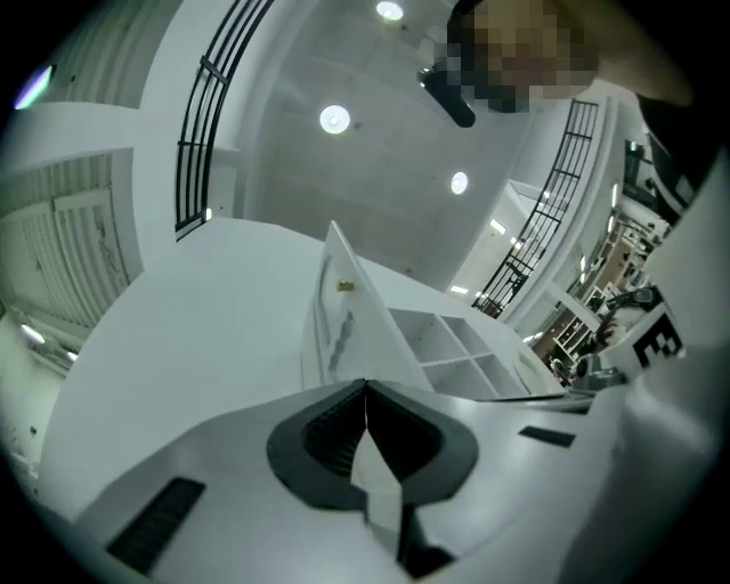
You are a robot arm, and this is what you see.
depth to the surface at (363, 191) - 4273 mm
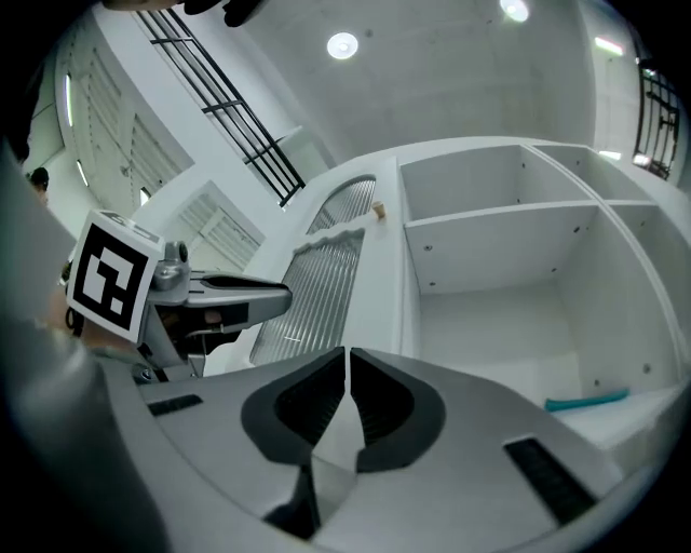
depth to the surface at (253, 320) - 139 mm
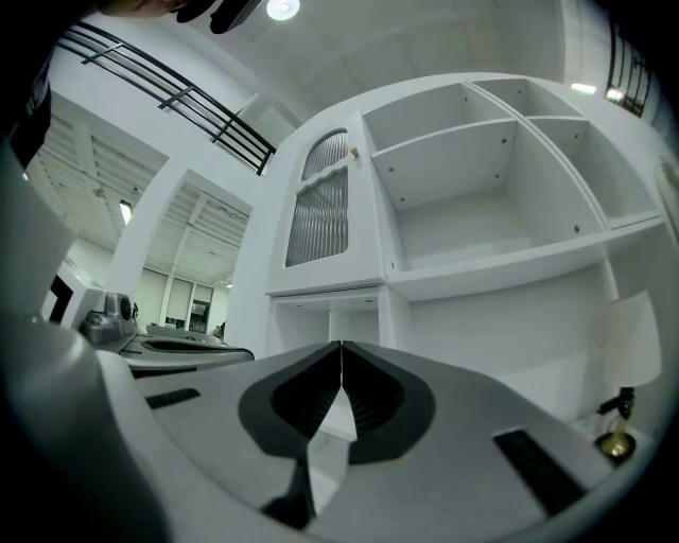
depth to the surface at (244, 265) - 1218 mm
